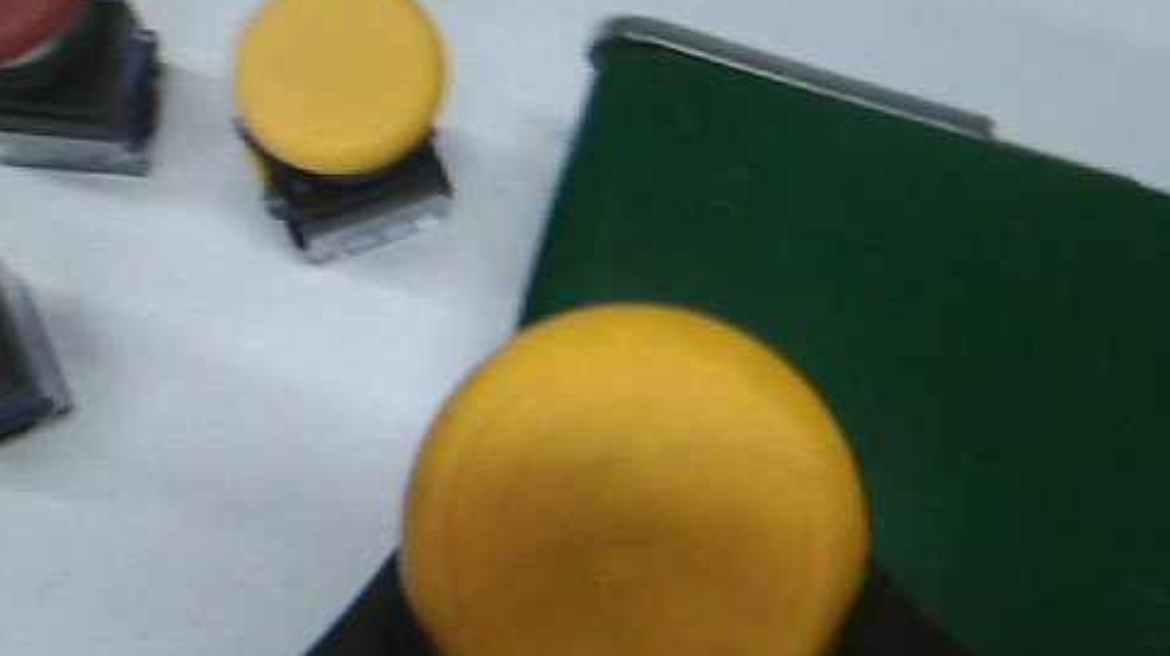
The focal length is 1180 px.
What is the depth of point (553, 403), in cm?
9.9
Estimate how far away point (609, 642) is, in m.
0.096
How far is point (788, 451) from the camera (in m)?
0.099
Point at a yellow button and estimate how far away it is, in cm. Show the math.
Pixel: (340, 61)
Opposite edges: (236, 73), (444, 73)
Size in pixels = 444 − 236 = 208 px
Physical size ≈ 3.6 cm
Depth = focal length × physical size / size in pixels = 1180 × 3.6 / 208 = 20.4 cm
